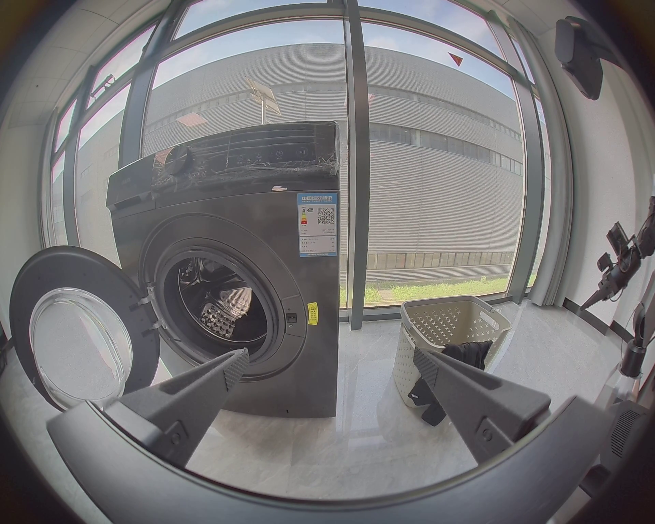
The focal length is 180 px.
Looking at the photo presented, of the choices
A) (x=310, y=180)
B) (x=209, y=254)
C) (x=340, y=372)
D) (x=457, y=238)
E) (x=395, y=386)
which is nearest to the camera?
(x=310, y=180)

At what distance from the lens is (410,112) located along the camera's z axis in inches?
28.71

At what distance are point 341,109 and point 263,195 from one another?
857 mm

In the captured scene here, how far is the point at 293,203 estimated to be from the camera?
0.288 meters

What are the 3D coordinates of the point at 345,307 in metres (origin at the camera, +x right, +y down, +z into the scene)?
(0.117, 0.295, 1.112)

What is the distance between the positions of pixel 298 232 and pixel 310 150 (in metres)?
0.138

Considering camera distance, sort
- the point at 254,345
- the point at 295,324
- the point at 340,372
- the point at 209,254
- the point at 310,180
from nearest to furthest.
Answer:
the point at 310,180, the point at 209,254, the point at 295,324, the point at 254,345, the point at 340,372

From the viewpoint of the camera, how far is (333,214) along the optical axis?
298 millimetres

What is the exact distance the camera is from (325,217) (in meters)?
0.298

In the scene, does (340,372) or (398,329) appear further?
(398,329)

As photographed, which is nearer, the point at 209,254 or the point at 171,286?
the point at 209,254

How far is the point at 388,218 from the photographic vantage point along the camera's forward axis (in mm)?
951

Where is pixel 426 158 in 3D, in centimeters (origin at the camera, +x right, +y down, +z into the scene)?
(56.0, -58.3, 83.2)

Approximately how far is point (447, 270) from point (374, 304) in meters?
0.557

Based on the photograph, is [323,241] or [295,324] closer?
[323,241]

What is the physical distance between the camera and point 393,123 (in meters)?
0.751

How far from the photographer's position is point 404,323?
55.3 cm

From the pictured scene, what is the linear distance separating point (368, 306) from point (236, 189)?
103.8 cm

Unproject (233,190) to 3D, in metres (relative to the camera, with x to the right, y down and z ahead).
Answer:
(-0.162, -0.123, 0.272)

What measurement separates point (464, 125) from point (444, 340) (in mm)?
1256

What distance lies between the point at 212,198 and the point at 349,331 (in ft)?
3.139

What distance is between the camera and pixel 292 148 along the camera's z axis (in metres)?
0.256

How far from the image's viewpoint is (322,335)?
1.230ft
